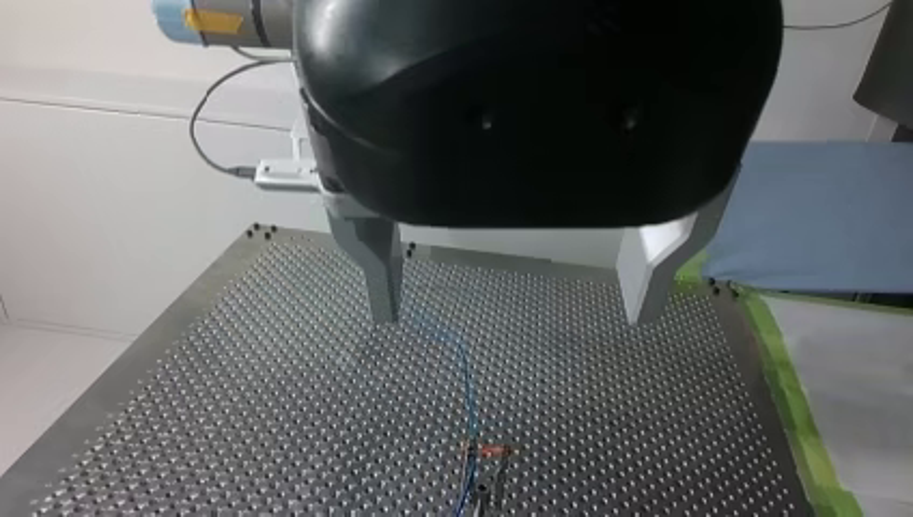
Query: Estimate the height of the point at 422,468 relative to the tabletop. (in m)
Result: 0.000 m.
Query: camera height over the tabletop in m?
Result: 0.513 m.
